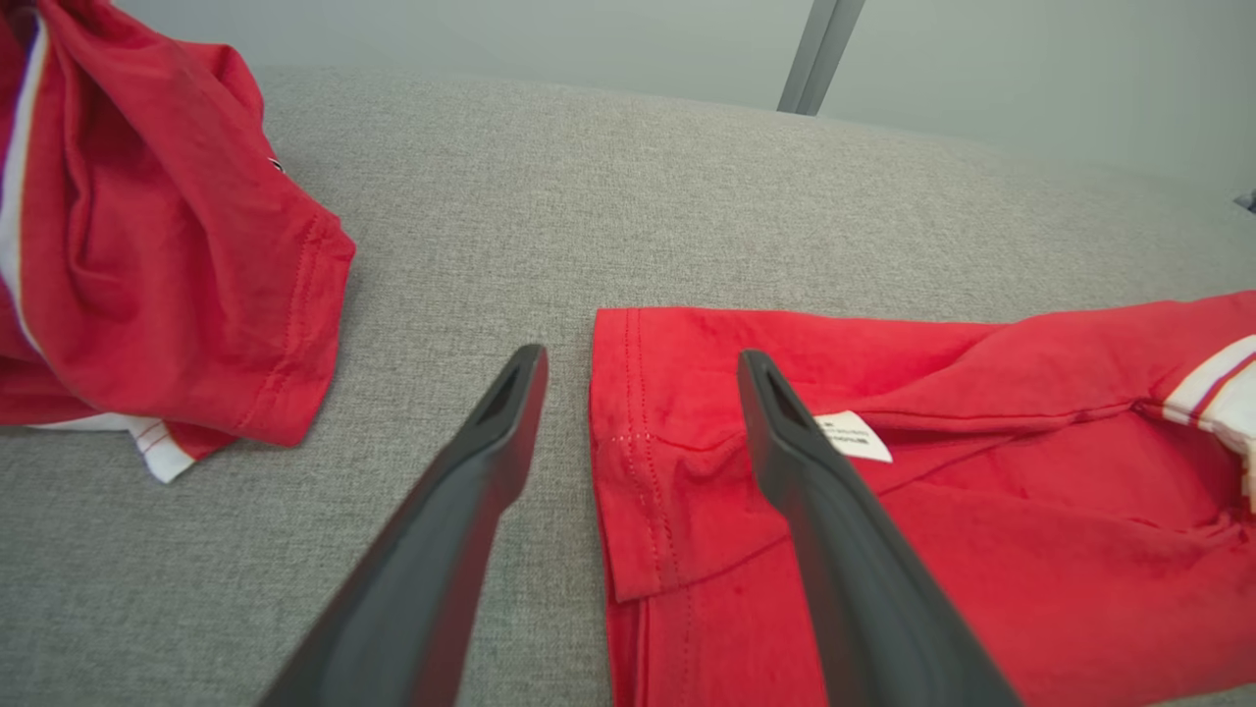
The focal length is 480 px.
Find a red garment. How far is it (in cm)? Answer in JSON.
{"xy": [177, 256], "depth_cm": 12.7}
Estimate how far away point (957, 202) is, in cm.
29.4
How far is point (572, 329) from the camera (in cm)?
18.9
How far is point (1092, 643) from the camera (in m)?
0.138
